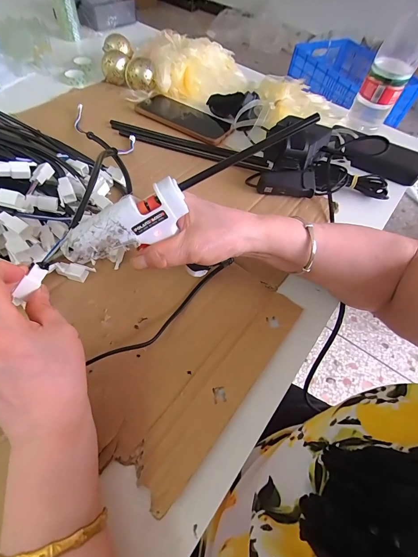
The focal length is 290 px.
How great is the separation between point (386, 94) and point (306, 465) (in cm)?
55.4

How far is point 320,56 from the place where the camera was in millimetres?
2016

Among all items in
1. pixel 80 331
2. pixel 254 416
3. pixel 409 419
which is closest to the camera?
pixel 409 419

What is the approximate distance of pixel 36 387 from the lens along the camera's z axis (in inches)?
6.88

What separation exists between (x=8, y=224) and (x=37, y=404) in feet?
0.583

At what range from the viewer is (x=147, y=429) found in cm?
24.4

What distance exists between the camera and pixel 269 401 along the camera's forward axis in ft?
0.873

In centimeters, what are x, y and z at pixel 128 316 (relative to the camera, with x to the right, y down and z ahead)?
(-8.3, 3.9, 29.4)

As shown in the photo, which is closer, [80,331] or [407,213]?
[80,331]

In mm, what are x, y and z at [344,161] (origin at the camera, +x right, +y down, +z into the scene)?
(214, -185, 452)

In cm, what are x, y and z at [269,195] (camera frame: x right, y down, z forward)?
(8.7, -12.0, 41.0)

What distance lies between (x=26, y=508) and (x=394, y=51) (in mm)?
713

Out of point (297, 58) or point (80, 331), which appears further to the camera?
point (297, 58)

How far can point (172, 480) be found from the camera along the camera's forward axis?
0.221m

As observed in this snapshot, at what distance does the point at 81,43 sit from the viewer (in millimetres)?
674

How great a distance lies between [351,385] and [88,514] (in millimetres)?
1108

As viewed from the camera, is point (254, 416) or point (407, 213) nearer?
point (254, 416)

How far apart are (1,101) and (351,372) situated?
4.251ft

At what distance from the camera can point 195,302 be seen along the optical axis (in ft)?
1.015

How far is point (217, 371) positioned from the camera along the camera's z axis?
0.275 metres

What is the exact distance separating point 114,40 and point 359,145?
1.744ft

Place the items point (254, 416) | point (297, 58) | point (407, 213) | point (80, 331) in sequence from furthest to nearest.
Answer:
point (297, 58) → point (407, 213) → point (80, 331) → point (254, 416)

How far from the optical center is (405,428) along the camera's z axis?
20.2 cm
